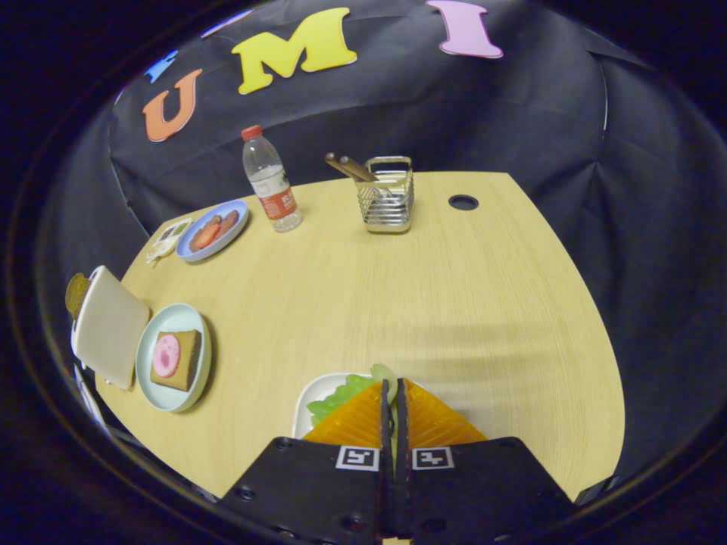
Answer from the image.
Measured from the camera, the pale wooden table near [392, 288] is 297 millimetres away.
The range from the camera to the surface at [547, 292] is 240 millimetres.
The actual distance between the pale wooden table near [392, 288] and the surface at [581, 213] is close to 734 millimetres.
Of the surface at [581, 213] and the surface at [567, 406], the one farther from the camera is the surface at [581, 213].
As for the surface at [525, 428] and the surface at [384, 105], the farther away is the surface at [384, 105].
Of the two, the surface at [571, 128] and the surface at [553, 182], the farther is the surface at [553, 182].
